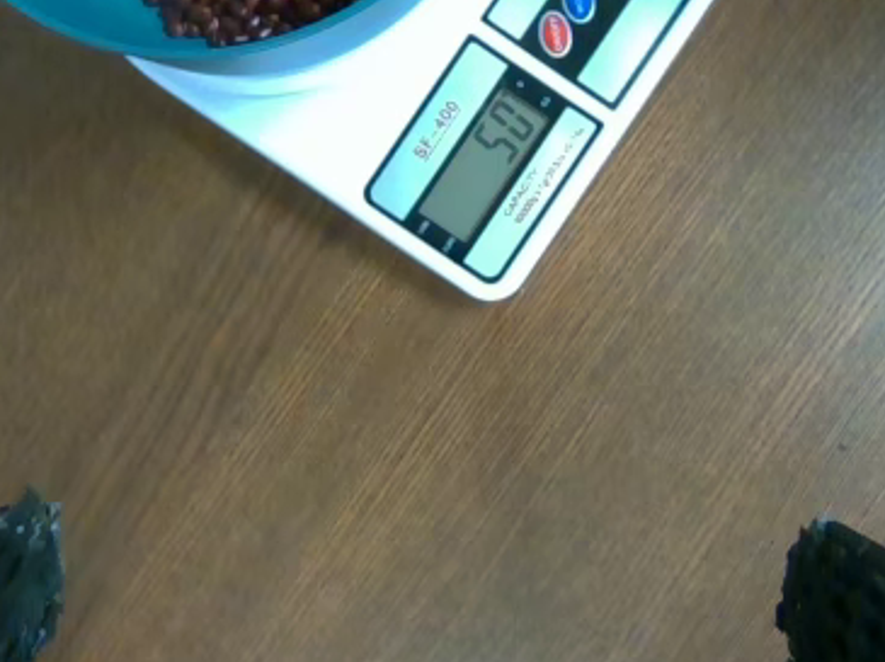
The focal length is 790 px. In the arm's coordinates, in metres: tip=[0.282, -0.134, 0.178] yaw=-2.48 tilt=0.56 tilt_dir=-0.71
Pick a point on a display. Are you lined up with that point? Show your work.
Display: at (500, 141)
Spot straight below the gripper: (494, 424)
Gap right in the picture ≈ 0.002 m
Gap up in the picture ≈ 0.097 m
Picture right, in the arm's axes = (cos(yaw), sin(yaw)) = (cos(-2.48), sin(-2.48)) = (-0.789, -0.614)
Picture up, in the arm's axes = (-sin(yaw), cos(yaw)) = (0.614, -0.789)
Move = gap right · picture right + gap up · picture up = 0.002 · (-0.789, -0.614) + 0.097 · (0.614, -0.789) = (0.058, -0.078) m
New position = tip + move = (0.282, -0.134) + (0.058, -0.078) = (0.340, -0.212) m
Length of the move = √(0.058² + (-0.078)²) = 0.097 m
Lined up (within 0.02 m)? 0.097 ≥ 0.02, so no
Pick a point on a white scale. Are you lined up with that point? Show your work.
White scale: at (452, 129)
Spot straight below the gripper: (494, 424)
Gap right in the picture ≈ -0.015 m
Gap up in the picture ≈ 0.101 m
Picture right, in the arm's axes = (cos(yaw), sin(yaw)) = (cos(-2.48), sin(-2.48)) = (-0.789, -0.614)
Picture up, in the arm's axes = (-sin(yaw), cos(yaw)) = (0.614, -0.789)
Move = gap right · picture right + gap up · picture up = -0.015 · (-0.789, -0.614) + 0.101 · (0.614, -0.789) = (0.074, -0.070) m
New position = tip + move = (0.282, -0.134) + (0.074, -0.070) = (0.356, -0.204) m
Length of the move = √(0.074² + (-0.070)²) = 0.102 m
Lined up (within 0.02 m)? 0.102 ≥ 0.02, so no
